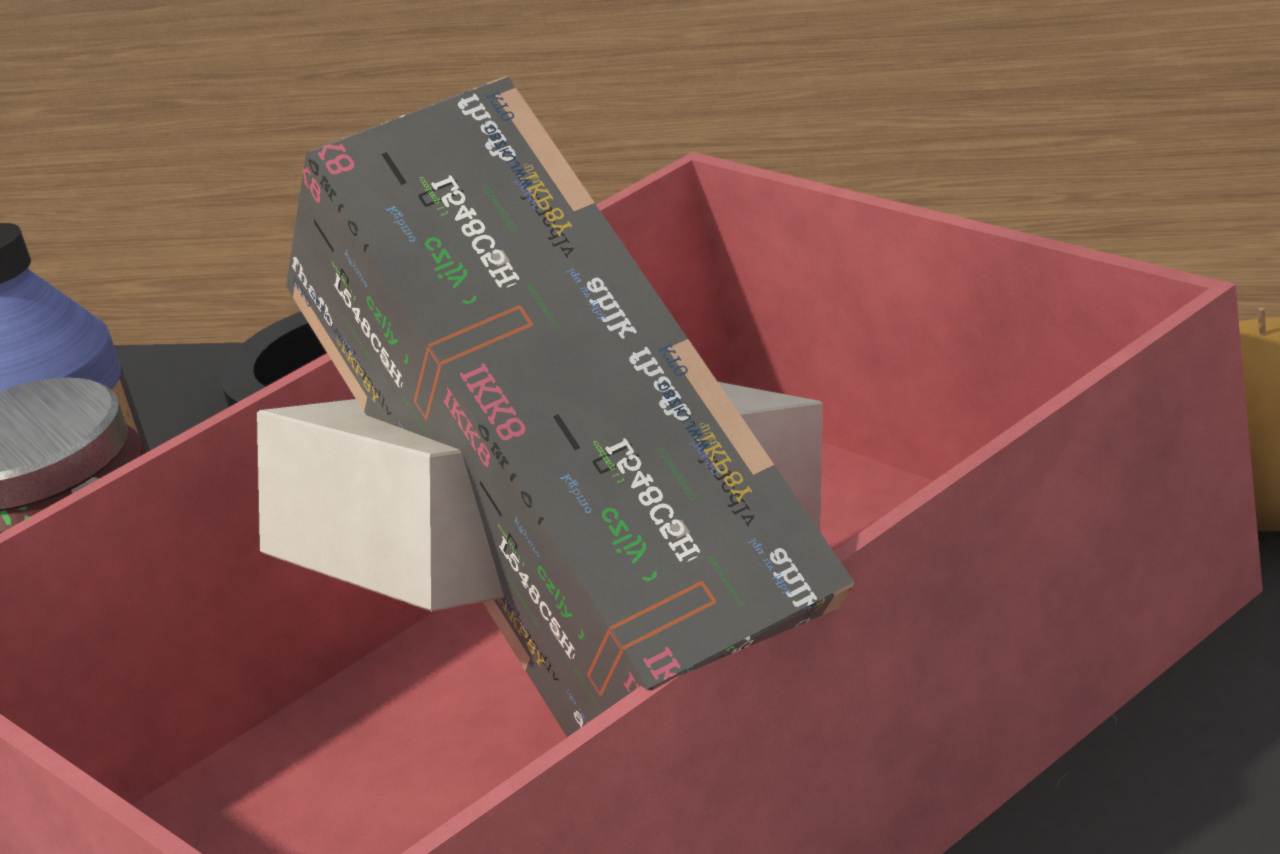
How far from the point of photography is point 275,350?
112.7 cm

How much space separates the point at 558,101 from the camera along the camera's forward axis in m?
3.125

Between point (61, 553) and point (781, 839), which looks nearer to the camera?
point (781, 839)

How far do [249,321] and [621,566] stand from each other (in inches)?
82.75

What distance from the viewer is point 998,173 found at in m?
2.671

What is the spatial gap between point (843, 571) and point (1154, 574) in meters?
0.160

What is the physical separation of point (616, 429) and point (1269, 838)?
0.774ft

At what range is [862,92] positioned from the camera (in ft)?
9.679

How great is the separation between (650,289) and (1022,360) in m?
0.207

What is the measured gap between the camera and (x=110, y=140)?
3.332 m

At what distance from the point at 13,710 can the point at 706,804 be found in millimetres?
270

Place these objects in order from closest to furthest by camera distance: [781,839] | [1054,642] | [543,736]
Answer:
[781,839]
[1054,642]
[543,736]

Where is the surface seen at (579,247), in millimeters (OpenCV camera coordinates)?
(-18, -53, 719)

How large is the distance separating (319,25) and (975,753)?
9.746 ft

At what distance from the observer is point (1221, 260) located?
7.849ft

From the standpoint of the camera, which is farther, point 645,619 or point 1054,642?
point 1054,642

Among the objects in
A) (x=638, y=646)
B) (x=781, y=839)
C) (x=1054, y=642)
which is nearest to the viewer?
(x=638, y=646)

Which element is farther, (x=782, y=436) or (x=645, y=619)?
(x=782, y=436)

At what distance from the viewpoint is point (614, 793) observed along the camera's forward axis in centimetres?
65.3

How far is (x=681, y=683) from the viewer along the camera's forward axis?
2.164 ft

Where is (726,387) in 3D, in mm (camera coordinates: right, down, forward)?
(29, -13, 819)

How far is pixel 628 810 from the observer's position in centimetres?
65.8

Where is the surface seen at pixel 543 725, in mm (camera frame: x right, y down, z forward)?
(-34, 105, 855)
